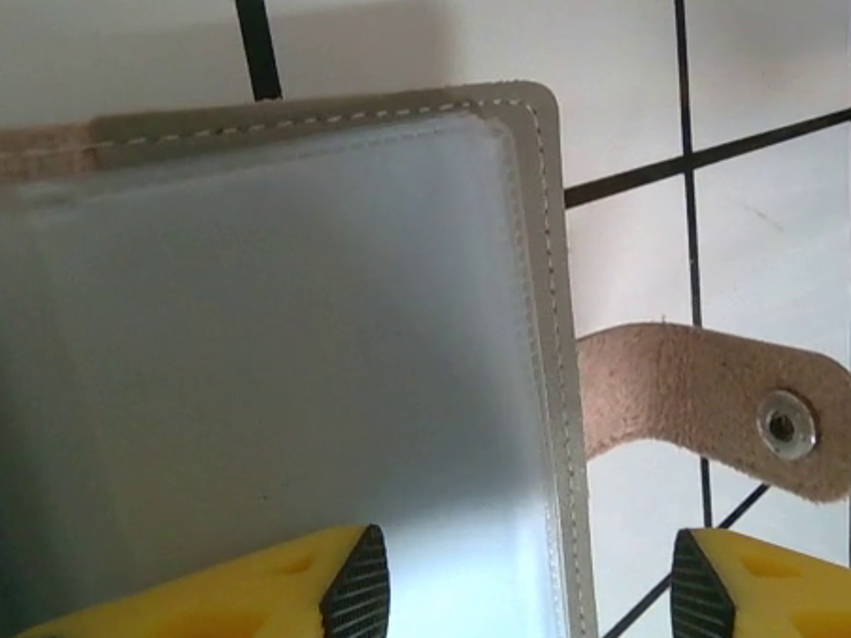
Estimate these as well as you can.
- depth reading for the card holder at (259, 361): 8.6 cm.
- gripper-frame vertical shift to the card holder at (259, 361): Up 2.7 cm.
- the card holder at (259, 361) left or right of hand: Left.
